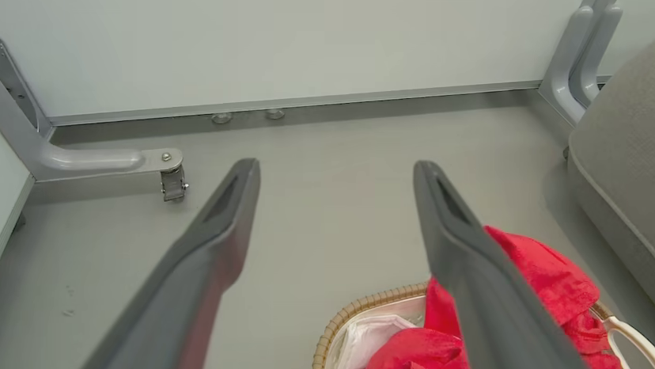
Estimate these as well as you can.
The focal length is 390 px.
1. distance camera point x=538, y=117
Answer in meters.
~0.809 metres
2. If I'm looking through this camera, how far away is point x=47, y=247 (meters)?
~0.569 metres
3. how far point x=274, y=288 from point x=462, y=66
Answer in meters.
~0.516 metres
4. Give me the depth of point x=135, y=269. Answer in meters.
~0.552 metres
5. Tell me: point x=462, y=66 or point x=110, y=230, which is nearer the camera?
Point x=110, y=230
